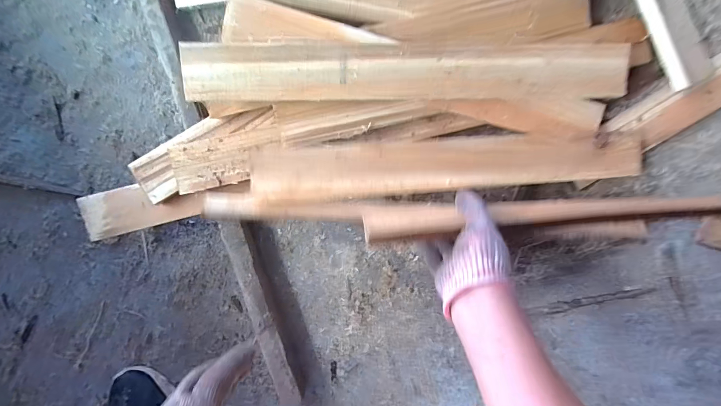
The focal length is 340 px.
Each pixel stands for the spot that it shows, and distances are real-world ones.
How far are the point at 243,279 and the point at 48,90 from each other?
41.3 centimetres

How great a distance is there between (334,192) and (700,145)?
50.8 centimetres

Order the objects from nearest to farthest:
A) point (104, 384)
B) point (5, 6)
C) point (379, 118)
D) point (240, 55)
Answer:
point (240, 55), point (379, 118), point (5, 6), point (104, 384)

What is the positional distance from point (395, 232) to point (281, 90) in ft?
0.697

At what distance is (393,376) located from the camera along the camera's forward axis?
0.549 meters

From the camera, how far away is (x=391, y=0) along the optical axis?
43.2 centimetres

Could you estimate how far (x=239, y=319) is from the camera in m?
0.548

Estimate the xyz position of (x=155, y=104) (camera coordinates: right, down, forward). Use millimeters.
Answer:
(-309, -149, 507)

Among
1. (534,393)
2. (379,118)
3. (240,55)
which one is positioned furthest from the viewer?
(379,118)

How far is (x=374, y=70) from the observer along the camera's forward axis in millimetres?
397

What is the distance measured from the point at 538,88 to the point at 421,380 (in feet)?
1.532

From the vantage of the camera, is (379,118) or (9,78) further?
(9,78)

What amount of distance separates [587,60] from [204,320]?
26.04 inches

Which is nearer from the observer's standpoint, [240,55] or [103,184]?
[240,55]

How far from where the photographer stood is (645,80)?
46.3cm

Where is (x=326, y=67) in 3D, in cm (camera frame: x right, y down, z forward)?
(-4.0, -15.8, 39.3)

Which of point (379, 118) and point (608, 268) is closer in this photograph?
point (379, 118)

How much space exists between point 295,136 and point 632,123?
17.86 inches

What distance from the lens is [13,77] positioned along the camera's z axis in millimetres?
506

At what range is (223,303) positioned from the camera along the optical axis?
54.6 centimetres

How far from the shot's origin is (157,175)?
0.457 metres

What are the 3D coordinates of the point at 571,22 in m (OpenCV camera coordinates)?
(0.267, -0.229, 0.428)

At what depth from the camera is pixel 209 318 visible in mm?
549
